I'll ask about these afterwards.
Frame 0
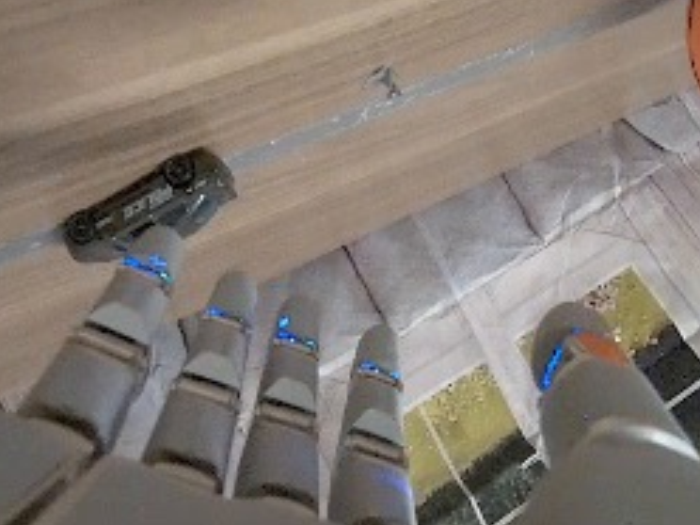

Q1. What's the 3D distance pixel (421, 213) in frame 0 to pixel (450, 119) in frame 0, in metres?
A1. 0.227 meters.

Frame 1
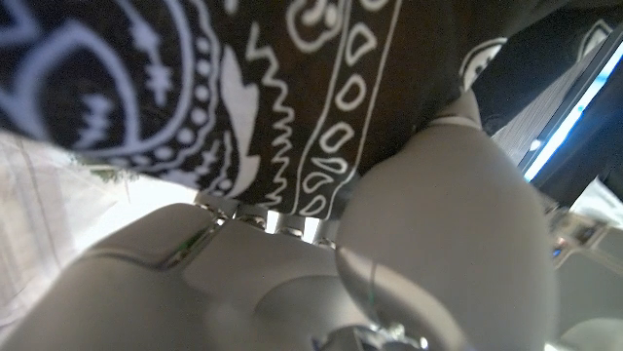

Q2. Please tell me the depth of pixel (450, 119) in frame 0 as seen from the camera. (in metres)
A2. 0.398 meters.

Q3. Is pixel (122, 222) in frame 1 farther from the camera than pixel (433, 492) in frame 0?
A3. No.

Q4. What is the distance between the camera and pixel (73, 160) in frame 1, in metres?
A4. 0.310 meters.

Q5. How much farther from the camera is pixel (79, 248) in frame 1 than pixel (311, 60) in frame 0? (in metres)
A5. 0.095 meters.

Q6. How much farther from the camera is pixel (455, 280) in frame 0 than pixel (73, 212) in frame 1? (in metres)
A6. 0.280 meters.

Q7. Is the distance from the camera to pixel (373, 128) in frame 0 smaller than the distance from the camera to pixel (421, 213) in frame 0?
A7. Yes.

